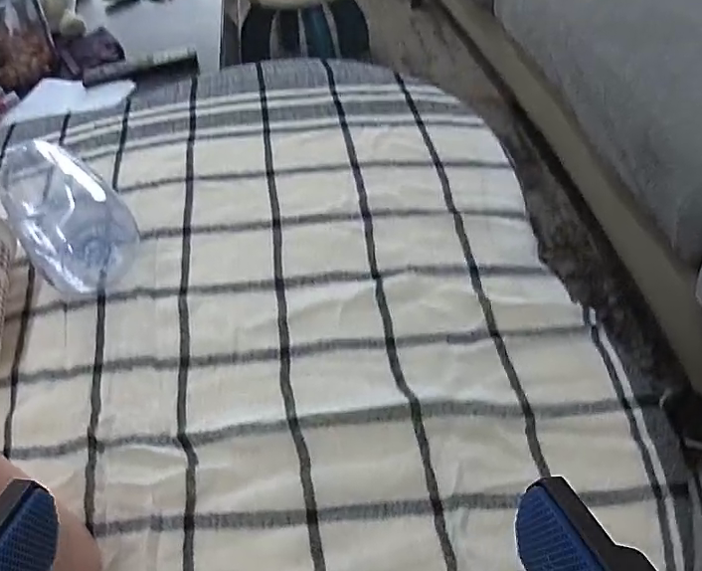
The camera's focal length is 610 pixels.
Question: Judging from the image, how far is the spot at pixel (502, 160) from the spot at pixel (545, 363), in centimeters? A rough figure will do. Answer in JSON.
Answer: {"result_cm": 18}

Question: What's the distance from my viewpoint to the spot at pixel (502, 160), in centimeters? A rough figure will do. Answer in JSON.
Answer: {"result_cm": 45}

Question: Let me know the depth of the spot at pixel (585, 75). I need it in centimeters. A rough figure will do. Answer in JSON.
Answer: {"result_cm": 78}

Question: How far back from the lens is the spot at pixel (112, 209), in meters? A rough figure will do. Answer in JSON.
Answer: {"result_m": 0.35}

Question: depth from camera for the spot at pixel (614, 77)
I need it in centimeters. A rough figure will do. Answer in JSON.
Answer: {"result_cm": 73}

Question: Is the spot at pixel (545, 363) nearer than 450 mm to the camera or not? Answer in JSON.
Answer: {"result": true}

